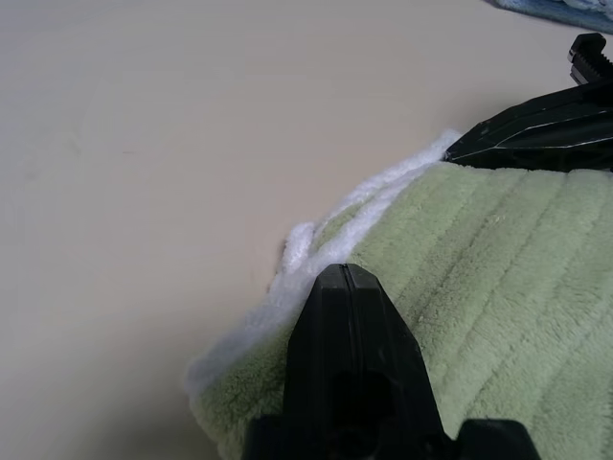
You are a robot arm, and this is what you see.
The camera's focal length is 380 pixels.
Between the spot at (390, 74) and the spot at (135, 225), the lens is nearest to the spot at (135, 225).
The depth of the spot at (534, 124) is 163 millimeters.
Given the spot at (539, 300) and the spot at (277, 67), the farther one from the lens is the spot at (277, 67).
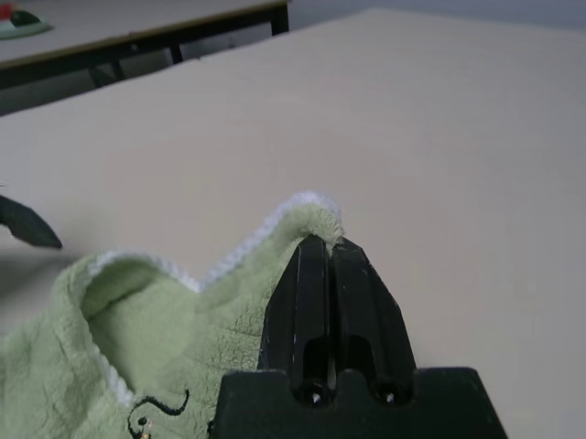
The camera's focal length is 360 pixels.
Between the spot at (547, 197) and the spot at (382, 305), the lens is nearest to the spot at (382, 305).
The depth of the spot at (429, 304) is 273 millimeters.
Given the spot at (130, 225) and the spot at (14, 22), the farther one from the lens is the spot at (14, 22).
